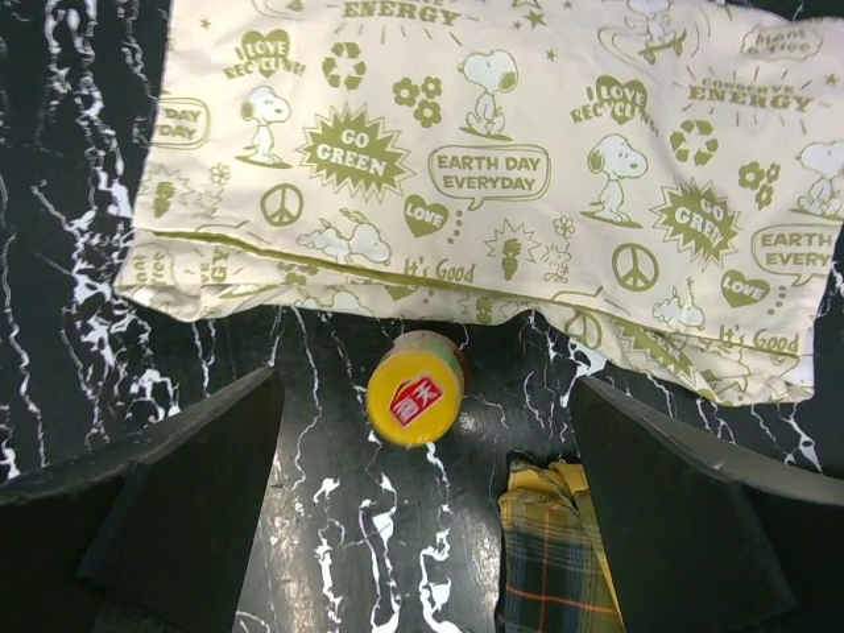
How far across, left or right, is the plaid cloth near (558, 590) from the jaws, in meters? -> Right: 0.088 meters.
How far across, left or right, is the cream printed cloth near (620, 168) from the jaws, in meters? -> Right: 0.124 meters.
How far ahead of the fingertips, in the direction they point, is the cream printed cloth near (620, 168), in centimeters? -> 20.0 centimeters.
